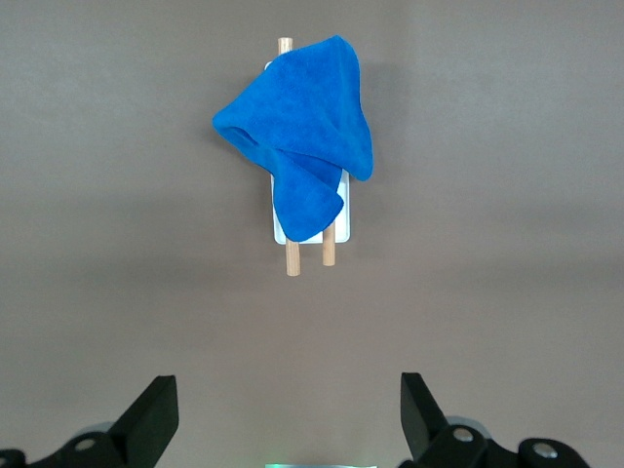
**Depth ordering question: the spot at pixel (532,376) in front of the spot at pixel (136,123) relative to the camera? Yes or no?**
No

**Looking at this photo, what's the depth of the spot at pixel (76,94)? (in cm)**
48.7

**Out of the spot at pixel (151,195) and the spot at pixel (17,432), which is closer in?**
spot at pixel (151,195)

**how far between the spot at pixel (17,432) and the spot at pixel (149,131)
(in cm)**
54.6

